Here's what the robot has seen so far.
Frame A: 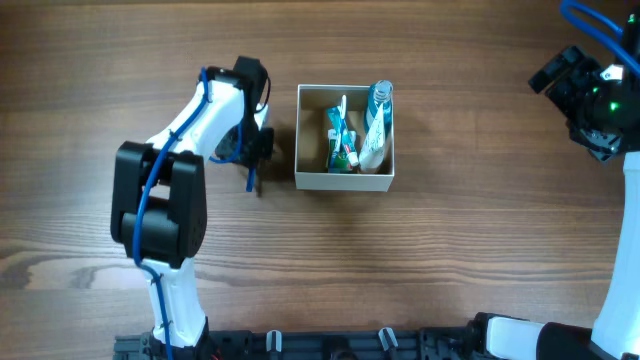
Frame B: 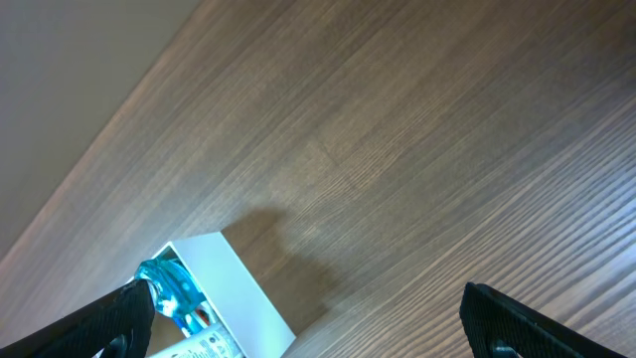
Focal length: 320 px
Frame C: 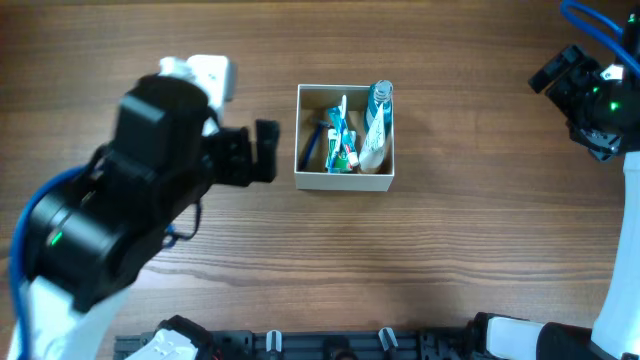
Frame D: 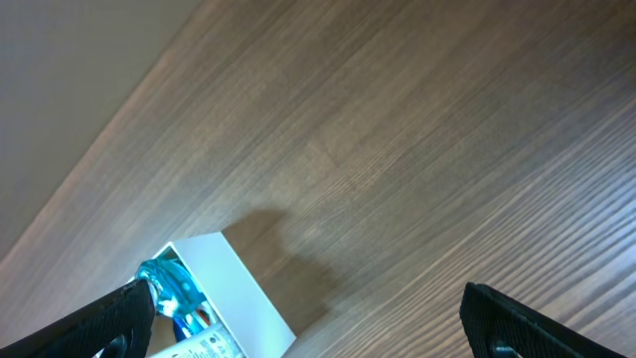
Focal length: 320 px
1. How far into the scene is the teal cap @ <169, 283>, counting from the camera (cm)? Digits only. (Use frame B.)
34.6
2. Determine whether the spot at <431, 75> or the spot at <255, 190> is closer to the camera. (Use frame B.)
spot at <431, 75>
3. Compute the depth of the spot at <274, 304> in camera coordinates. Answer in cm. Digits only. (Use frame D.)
44.4
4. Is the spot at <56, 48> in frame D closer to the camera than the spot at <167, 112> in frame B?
Yes
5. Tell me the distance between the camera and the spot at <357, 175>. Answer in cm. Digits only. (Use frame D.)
41.9
